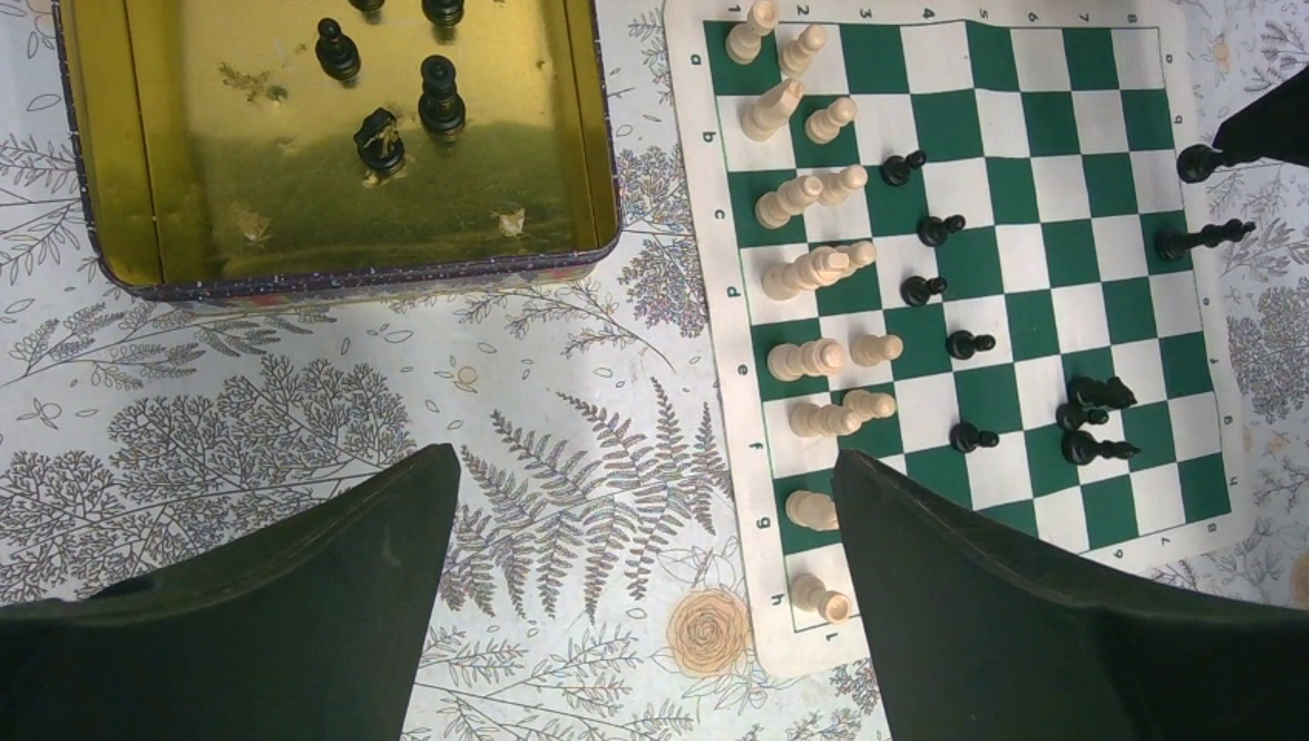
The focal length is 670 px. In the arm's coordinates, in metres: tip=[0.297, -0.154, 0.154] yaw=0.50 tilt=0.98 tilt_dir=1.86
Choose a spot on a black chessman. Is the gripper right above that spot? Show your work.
Black chessman: at (1175, 243)
Where the gripper would land: (556, 444)
Offset right in the picture ≈ 0.356 m
Offset up in the picture ≈ 0.113 m
Picture right, in the arm's axes = (cos(yaw), sin(yaw)) = (cos(0.50), sin(0.50)) = (0.878, 0.479)
Picture up, in the arm's axes = (-sin(yaw), cos(yaw)) = (-0.479, 0.878)
Move = offset right * picture right + offset up * picture up = 0.356 * (0.878, 0.479) + 0.113 * (-0.479, 0.878) = (0.258, 0.270) m
New position = tip + move = (0.297, -0.154) + (0.258, 0.270) = (0.555, 0.116) m
Length of the move = sqrt(0.258^2 + 0.270^2) = 0.373 m
Lined up (within 0.02 m)? 0.373 >= 0.02, so no
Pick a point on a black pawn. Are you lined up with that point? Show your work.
Black pawn: at (338, 53)
Where the gripper would land: (556, 444)
Offset right in the picture ≈ -0.090 m
Offset up in the picture ≈ 0.154 m
Picture right, in the arm's axes = (cos(yaw), sin(yaw)) = (cos(0.50), sin(0.50)) = (0.878, 0.479)
Picture up, in the arm's axes = (-sin(yaw), cos(yaw)) = (-0.479, 0.878)
Move = offset right * picture right + offset up * picture up = -0.090 * (0.878, 0.479) + 0.154 * (-0.479, 0.878) = (-0.153, 0.092) m
New position = tip + move = (0.297, -0.154) + (-0.153, 0.092) = (0.144, -0.062) m
Length of the move = sqrt((-0.153)^2 + 0.092^2) = 0.179 m
Lined up (within 0.02 m)? 0.179 >= 0.02, so no
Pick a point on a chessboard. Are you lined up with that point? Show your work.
Chessboard: at (997, 115)
Where the gripper would land: (556, 444)
Offset right in the picture ≈ 0.238 m
Offset up in the picture ≈ 0.177 m
Picture right, in the arm's axes = (cos(yaw), sin(yaw)) = (cos(0.50), sin(0.50)) = (0.878, 0.479)
Picture up, in the arm's axes = (-sin(yaw), cos(yaw)) = (-0.479, 0.878)
Move = offset right * picture right + offset up * picture up = 0.238 * (0.878, 0.479) + 0.177 * (-0.479, 0.878) = (0.124, 0.269) m
New position = tip + move = (0.297, -0.154) + (0.124, 0.269) = (0.421, 0.115) m
Length of the move = sqrt(0.124^2 + 0.269^2) = 0.296 m
Lined up (within 0.02 m)? 0.296 >= 0.02, so no
